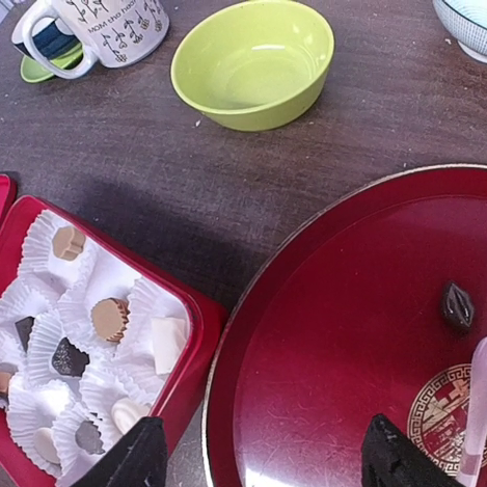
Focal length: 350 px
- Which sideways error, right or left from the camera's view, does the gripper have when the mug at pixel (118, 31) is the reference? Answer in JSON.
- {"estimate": "right"}
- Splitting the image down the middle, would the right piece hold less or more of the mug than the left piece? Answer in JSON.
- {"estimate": "less"}
